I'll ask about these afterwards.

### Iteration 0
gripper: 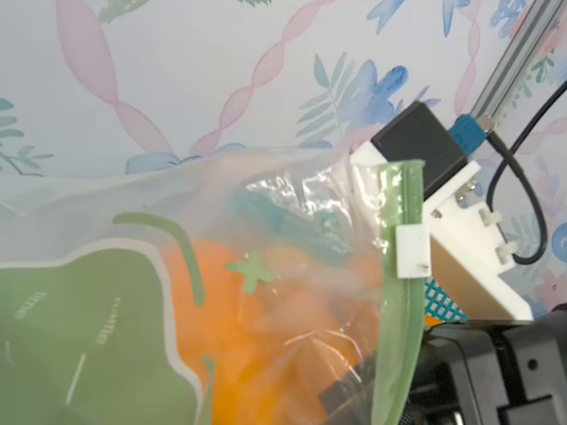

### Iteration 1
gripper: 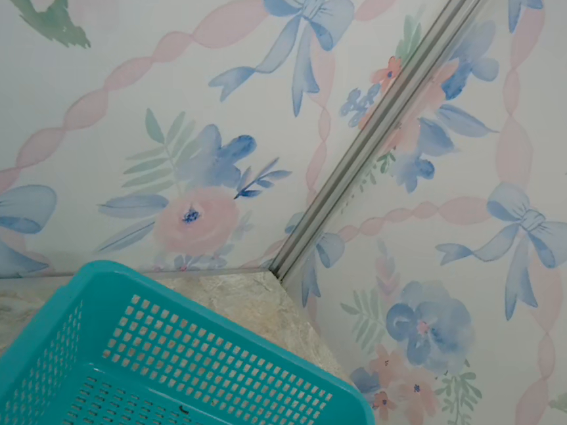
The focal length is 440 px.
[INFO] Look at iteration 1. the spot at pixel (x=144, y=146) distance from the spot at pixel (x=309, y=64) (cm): 23.3
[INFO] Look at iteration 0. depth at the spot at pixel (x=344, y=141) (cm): 65.0
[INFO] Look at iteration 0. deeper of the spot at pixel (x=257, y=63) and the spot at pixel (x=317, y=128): spot at pixel (x=317, y=128)
